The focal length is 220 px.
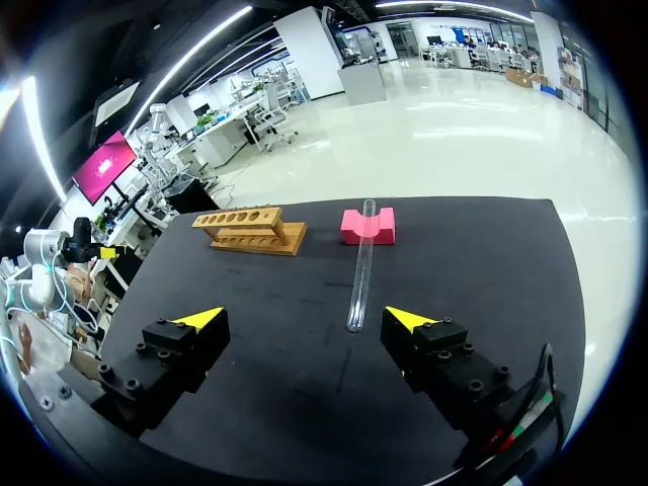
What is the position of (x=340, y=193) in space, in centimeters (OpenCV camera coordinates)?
(24.8, -34.9, 175.1)

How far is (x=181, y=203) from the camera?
6.488 ft

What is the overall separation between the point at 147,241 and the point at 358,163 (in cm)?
290.3

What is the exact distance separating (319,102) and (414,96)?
2.23 m

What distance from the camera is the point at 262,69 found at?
15.724 feet

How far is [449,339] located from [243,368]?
0.29 m

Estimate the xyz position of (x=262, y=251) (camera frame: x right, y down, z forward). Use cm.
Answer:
(-9.2, 3.0, 40.2)

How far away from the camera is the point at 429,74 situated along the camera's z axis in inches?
130.87

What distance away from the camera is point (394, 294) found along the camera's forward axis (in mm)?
260

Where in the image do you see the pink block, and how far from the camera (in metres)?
(385, 227), 0.293 metres

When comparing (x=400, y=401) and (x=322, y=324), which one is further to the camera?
(x=322, y=324)

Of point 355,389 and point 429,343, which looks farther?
point 355,389

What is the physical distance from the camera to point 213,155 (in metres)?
3.46

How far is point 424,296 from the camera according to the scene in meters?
0.24

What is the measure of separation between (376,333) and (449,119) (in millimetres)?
2830

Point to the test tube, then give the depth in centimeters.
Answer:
(360, 265), 29.8 centimeters

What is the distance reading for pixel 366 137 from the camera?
2.27 meters

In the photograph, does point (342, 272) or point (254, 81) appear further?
point (254, 81)

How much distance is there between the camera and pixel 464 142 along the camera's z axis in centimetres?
160.6
